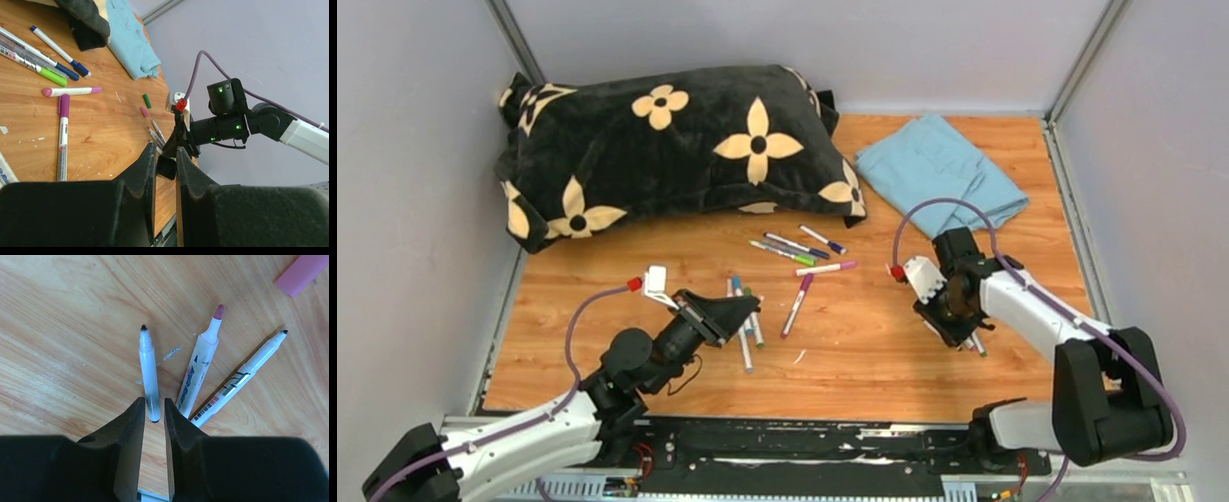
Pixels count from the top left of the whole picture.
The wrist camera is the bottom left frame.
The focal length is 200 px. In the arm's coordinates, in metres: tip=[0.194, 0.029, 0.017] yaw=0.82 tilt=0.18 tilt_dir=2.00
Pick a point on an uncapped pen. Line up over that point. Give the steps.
Uncapped pen: at (147, 365)
Going straight down, the gripper lands at: (154, 403)
Offset right in the picture: about -0.003 m
Offset up in the picture: about 0.037 m
Picture right, in the arm's axes = (cos(yaw), sin(yaw)) = (cos(0.82), sin(0.82)) = (0.682, 0.731)
Picture up, in the arm's axes = (-sin(yaw), cos(yaw)) = (-0.731, 0.682)
Move = offset right * picture right + offset up * picture up = -0.003 * (0.682, 0.731) + 0.037 * (-0.731, 0.682) = (-0.029, 0.023) m
New position = tip + move = (0.194, 0.029) + (-0.029, 0.023) = (0.165, 0.052) m
Length of the move = sqrt((-0.029)^2 + 0.023^2) = 0.037 m
Lined up already (within 0.02 m)? 0.037 >= 0.02, so no
